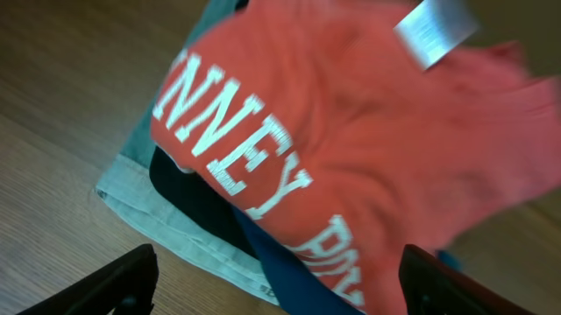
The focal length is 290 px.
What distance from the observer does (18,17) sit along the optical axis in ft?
0.963

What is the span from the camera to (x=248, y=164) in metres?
0.179

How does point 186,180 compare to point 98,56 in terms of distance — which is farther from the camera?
point 98,56

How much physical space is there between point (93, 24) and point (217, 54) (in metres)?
0.221

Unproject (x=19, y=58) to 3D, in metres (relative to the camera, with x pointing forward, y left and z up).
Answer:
(0.283, 0.262, 0.101)

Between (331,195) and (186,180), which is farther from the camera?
(186,180)

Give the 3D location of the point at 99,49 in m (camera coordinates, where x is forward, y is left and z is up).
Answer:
(0.304, 0.196, 0.118)

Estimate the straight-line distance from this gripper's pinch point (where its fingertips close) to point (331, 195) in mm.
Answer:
98

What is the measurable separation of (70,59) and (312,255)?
1.025 ft

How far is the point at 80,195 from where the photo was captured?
0.862 feet

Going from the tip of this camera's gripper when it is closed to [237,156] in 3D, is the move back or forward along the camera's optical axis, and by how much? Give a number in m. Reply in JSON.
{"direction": "forward", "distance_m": 0.083}

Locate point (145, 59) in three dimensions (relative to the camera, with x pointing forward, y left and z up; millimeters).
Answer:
(313, 150, 109)

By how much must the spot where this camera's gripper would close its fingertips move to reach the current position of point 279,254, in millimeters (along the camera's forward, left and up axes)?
(110, 0, -36)

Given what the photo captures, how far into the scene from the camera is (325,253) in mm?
185

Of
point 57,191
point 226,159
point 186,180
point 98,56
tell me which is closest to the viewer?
point 226,159

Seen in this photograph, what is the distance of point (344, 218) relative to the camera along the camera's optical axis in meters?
0.186

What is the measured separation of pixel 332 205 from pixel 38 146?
27.8 cm

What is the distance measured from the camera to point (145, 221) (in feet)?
0.755

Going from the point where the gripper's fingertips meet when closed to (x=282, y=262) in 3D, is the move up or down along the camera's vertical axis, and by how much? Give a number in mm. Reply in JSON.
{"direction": "down", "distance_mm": 42}

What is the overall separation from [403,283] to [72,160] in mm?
300

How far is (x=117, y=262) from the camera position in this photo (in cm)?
7.7

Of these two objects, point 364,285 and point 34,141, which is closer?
point 364,285

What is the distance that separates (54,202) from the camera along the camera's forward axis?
0.256 metres

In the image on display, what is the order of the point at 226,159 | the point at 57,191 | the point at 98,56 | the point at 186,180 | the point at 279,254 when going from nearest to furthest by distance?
1. the point at 226,159
2. the point at 279,254
3. the point at 186,180
4. the point at 57,191
5. the point at 98,56

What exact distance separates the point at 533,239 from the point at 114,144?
52.5 centimetres

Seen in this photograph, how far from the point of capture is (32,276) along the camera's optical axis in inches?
9.40

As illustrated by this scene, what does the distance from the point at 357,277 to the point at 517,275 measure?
305mm
